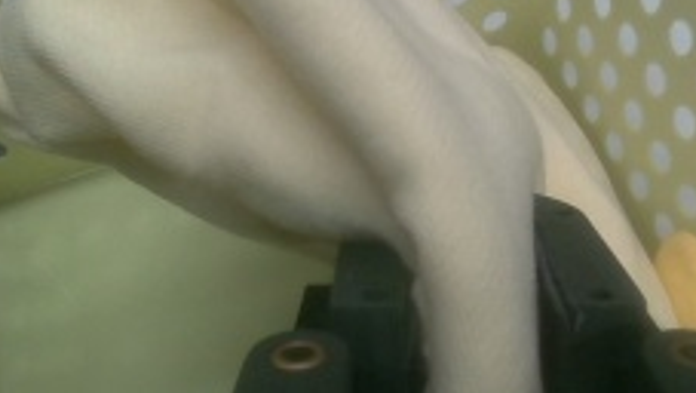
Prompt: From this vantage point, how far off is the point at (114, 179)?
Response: 224 mm

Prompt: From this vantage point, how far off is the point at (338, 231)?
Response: 91 mm

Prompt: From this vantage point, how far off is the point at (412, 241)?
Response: 84 mm

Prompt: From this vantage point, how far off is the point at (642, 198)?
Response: 189 mm

